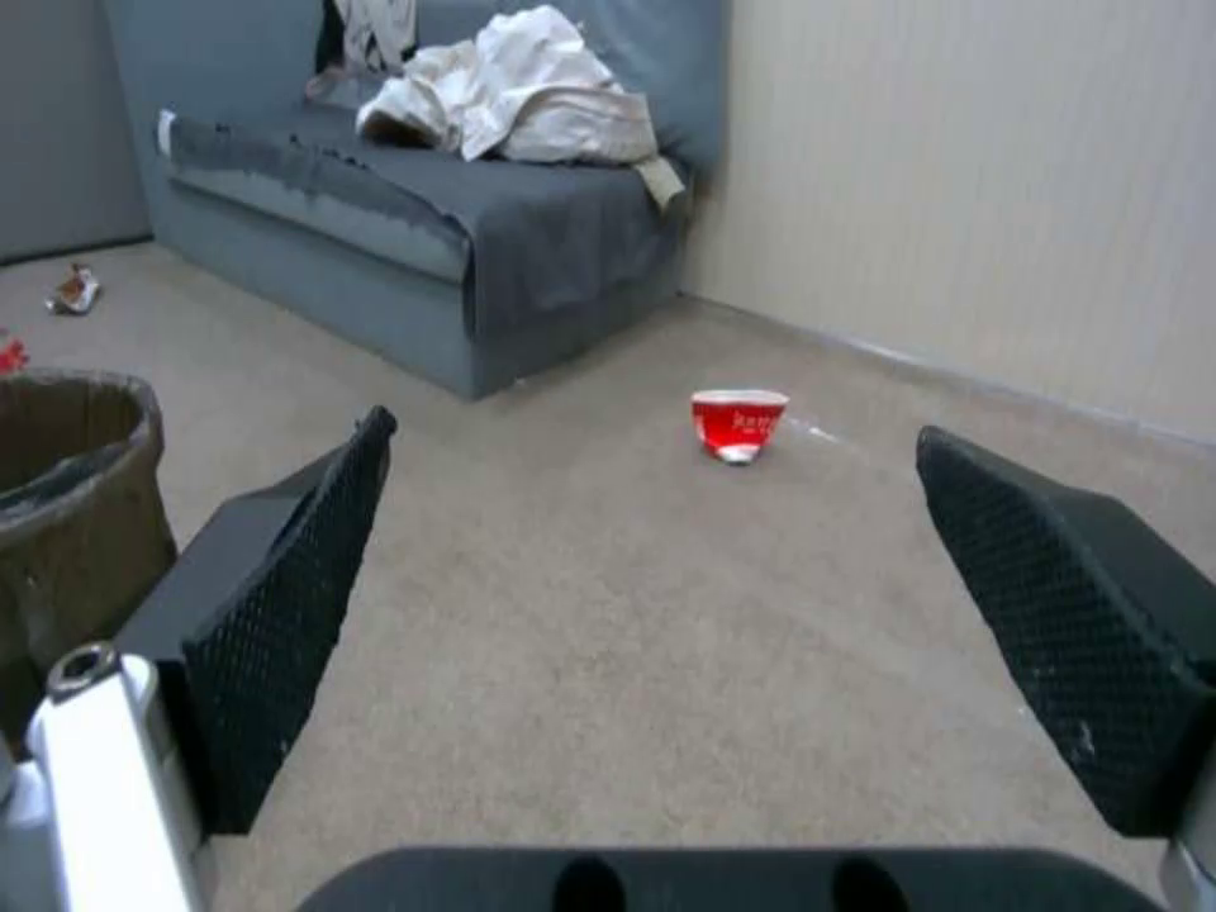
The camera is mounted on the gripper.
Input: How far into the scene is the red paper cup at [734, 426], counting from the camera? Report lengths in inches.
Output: 39.6
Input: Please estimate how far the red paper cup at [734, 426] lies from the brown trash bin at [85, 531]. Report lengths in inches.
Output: 32.1
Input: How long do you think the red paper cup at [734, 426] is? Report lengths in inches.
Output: 5.1
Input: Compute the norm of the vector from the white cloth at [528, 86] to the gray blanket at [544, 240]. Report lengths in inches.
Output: 11.7
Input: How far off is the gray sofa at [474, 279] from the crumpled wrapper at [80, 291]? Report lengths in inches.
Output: 44.5
